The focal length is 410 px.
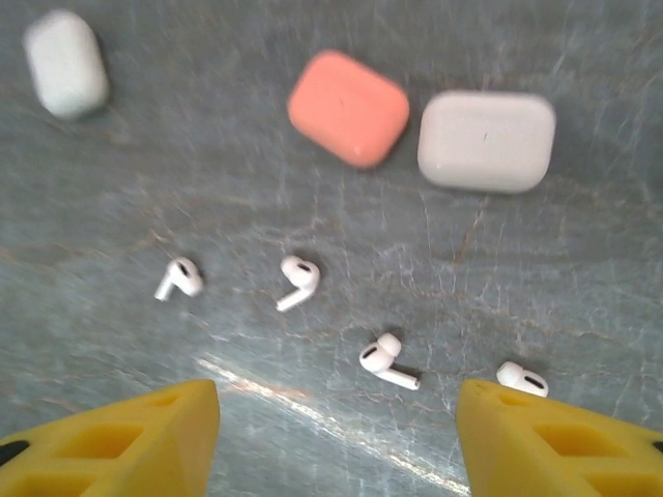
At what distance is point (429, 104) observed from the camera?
0.684ft

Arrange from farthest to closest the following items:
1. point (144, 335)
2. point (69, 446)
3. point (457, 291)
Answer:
1. point (144, 335)
2. point (457, 291)
3. point (69, 446)

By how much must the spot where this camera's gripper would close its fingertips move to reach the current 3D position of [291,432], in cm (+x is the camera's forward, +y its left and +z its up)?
(13.3, 2.5, -7.0)

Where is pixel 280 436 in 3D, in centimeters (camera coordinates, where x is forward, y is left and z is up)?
(22.8, 3.1, -10.8)

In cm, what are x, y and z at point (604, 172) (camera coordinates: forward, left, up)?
(18.8, -12.6, 3.4)

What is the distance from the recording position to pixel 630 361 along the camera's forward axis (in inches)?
7.28

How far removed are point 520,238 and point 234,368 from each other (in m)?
0.171

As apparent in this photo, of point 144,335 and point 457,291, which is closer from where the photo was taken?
point 457,291

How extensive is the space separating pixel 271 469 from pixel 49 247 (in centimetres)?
20.6

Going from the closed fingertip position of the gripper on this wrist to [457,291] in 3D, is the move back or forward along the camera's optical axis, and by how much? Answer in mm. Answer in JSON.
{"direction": "forward", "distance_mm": 111}

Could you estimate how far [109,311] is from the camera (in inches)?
10.17

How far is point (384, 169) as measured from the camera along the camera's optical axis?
8.43 inches

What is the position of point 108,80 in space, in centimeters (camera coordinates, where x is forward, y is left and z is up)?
(25.9, 14.7, 10.7)

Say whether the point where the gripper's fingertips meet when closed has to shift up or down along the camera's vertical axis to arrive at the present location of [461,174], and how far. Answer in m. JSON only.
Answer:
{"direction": "up", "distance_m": 0.068}

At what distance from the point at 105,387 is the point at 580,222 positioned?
29.2 centimetres

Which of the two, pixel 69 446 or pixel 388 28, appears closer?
pixel 69 446

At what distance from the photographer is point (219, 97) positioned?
239 millimetres

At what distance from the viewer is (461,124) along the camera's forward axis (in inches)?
7.32

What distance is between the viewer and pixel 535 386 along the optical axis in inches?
7.32

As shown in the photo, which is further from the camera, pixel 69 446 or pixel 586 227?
pixel 586 227

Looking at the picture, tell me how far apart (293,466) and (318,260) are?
11.7cm

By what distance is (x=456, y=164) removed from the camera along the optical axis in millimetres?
188

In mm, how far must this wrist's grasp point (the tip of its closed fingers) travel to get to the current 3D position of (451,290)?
127

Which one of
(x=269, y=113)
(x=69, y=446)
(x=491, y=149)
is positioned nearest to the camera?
(x=69, y=446)

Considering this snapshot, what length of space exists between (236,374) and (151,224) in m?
0.106

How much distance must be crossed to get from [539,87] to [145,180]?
0.228m

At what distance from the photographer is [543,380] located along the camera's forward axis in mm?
194
